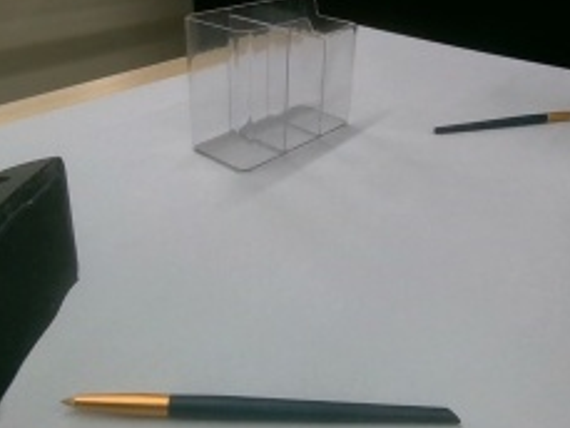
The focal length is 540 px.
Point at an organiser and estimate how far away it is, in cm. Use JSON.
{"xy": [267, 51], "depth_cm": 35.3}
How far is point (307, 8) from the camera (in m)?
0.44
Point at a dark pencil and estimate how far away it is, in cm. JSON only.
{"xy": [568, 115], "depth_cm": 47.4}
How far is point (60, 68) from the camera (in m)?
1.69
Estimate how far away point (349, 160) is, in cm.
40.0
